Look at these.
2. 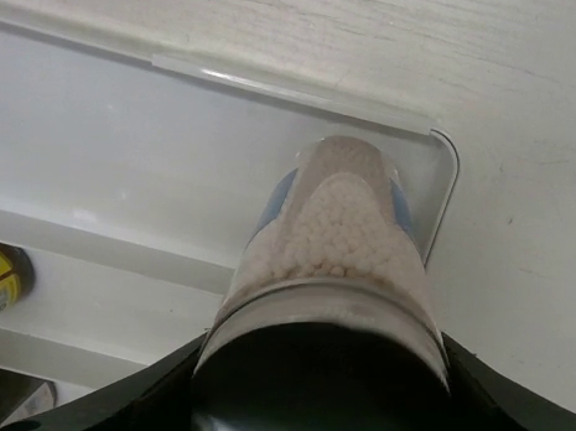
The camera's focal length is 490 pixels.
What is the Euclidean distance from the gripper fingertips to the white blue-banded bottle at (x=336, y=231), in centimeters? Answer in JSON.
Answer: {"estimate_cm": 3.7}
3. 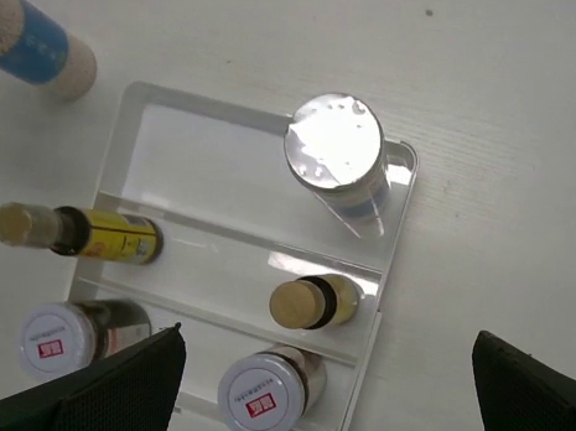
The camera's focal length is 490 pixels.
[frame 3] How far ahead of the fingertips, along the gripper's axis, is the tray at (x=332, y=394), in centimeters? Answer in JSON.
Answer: {"estimate_cm": 11.6}
